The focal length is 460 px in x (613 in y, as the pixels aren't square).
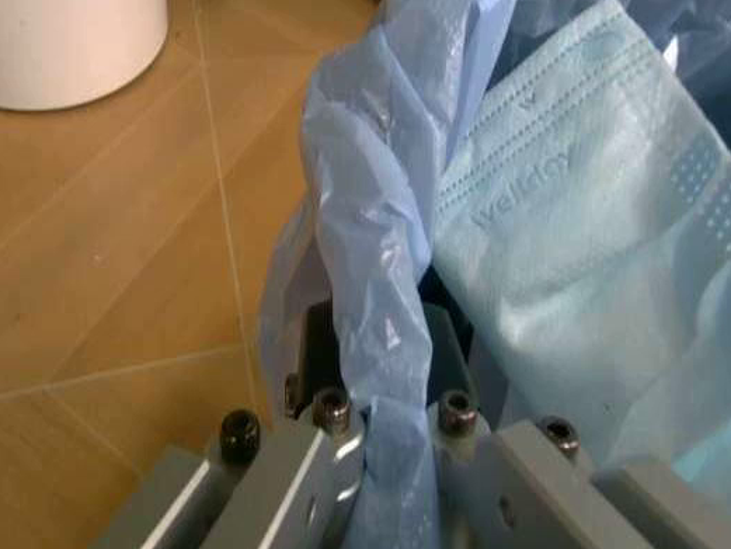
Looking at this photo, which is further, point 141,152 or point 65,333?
point 141,152

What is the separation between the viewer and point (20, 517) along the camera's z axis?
0.372 meters

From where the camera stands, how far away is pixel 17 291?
18.26 inches

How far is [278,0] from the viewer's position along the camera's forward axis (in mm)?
829

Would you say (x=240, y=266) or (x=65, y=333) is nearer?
(x=65, y=333)

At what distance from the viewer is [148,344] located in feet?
1.547

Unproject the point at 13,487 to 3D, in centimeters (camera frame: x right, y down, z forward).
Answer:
(-32.1, 14.6, 38.1)

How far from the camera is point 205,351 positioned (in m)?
0.484

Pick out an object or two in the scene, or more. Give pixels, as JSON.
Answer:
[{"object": "light-blue bag", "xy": [369, 306]}, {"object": "pale blue face mask", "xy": [587, 249]}]

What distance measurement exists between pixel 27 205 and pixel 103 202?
0.085 metres

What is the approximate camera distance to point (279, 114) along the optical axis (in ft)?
2.249

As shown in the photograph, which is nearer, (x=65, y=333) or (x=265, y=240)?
(x=65, y=333)

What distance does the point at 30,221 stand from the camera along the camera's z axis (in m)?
0.506

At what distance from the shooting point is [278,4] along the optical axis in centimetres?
82.3

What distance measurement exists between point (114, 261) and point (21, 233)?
0.363 ft

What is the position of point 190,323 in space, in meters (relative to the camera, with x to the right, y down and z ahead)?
(-0.198, 0.041, 0.495)

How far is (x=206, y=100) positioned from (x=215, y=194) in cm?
14.5

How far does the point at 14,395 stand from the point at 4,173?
23.8 centimetres
